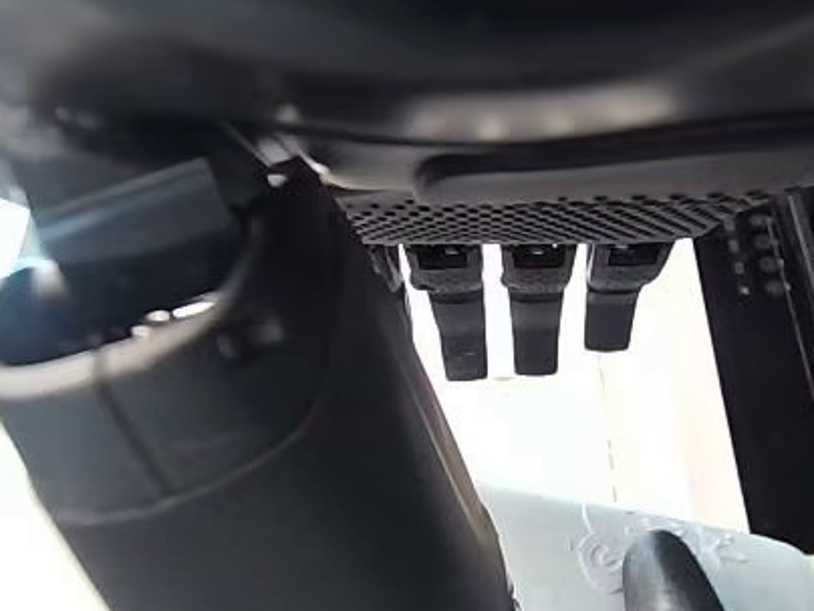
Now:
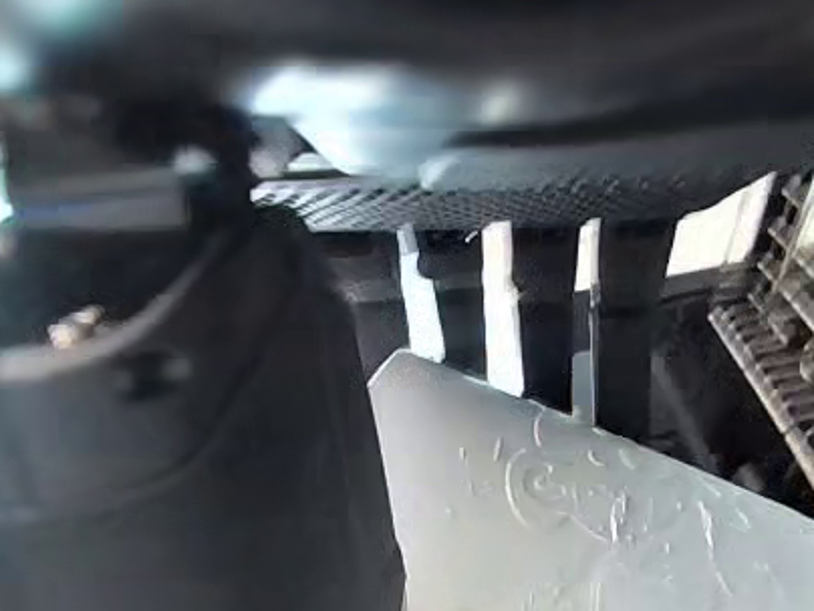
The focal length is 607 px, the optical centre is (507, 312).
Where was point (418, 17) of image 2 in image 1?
moved
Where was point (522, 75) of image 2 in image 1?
moved
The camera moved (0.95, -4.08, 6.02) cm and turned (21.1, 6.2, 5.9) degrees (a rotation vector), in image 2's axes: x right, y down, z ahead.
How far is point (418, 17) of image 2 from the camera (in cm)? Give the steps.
Same point in image 1: it moved, so can't triangulate
Estimated depth ≈ 4.9 cm
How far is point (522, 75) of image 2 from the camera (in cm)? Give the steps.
Same point in image 1: it moved, so can't triangulate
Estimated depth ≈ 5.3 cm
